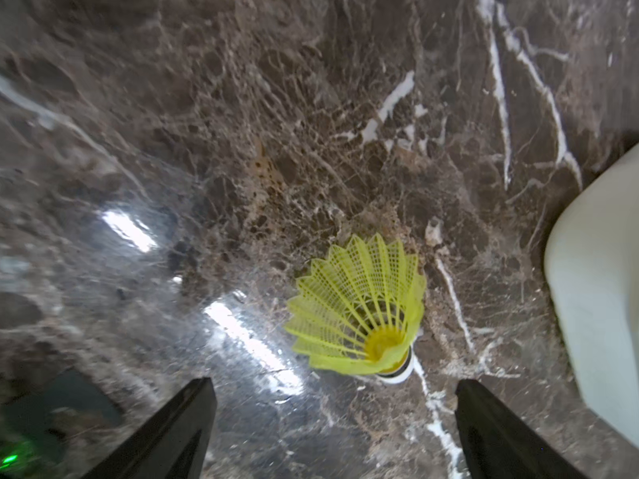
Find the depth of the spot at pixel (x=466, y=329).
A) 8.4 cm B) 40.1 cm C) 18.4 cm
C
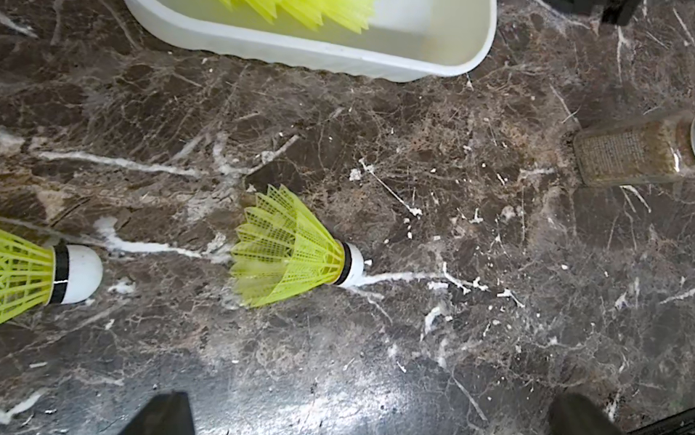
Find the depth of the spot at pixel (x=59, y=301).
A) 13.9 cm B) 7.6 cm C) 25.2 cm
C
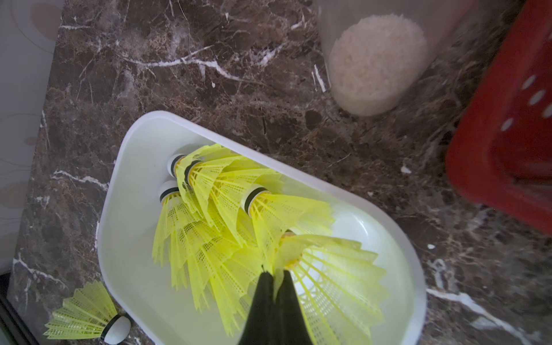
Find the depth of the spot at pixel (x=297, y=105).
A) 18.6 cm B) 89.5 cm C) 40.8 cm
A
